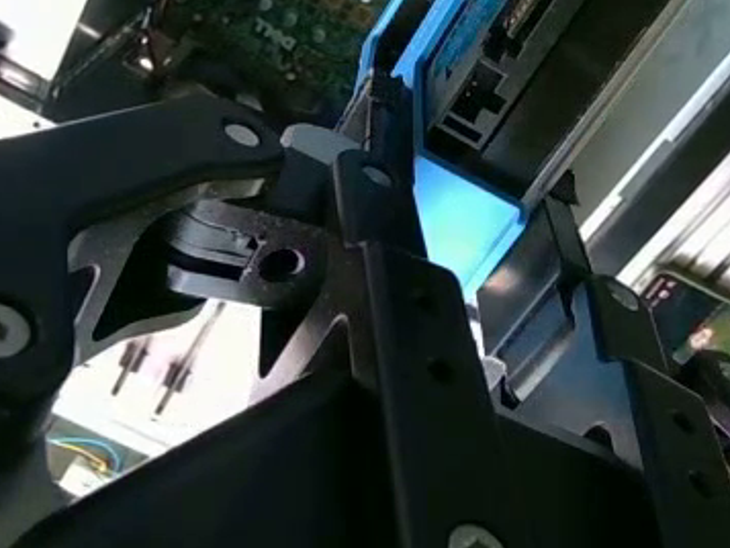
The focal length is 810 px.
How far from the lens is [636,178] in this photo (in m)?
0.339

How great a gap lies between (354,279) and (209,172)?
0.90 inches

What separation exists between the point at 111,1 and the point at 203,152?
1.027 ft

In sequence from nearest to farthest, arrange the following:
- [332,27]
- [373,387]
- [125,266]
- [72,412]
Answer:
1. [373,387]
2. [125,266]
3. [332,27]
4. [72,412]

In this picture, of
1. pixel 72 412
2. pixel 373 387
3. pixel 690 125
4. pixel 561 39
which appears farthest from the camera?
pixel 72 412

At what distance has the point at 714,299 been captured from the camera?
560 mm

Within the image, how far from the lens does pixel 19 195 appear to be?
0.270 ft

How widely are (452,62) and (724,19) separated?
0.282m

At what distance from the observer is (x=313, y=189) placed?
116 millimetres

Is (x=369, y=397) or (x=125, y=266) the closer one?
(x=369, y=397)

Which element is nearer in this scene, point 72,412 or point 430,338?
point 430,338

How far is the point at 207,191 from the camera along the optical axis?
10.1 cm

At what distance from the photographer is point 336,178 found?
0.113m

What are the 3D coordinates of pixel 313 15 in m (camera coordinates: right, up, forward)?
(-0.030, 0.151, 0.465)

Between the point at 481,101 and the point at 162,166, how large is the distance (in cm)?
6.9

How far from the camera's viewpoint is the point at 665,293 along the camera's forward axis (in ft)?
1.831

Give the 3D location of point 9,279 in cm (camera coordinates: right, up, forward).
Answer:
(-3.2, 0.0, 7.4)

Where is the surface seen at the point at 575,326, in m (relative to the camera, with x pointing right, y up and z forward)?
(0.032, -0.008, 0.121)

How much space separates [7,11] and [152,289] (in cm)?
28.3

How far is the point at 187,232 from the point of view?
0.344ft

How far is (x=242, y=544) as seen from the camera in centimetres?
6.6

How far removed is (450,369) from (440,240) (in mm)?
71

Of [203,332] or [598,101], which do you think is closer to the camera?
[598,101]
